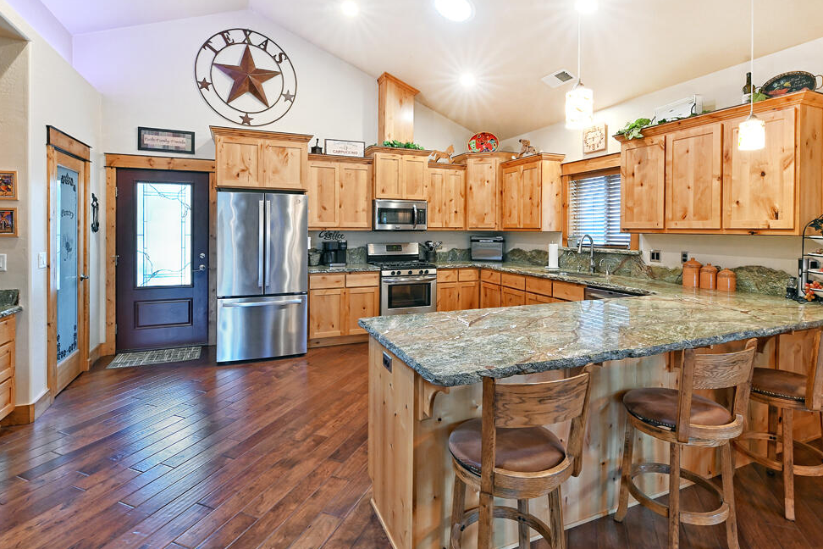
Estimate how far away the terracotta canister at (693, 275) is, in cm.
339.0
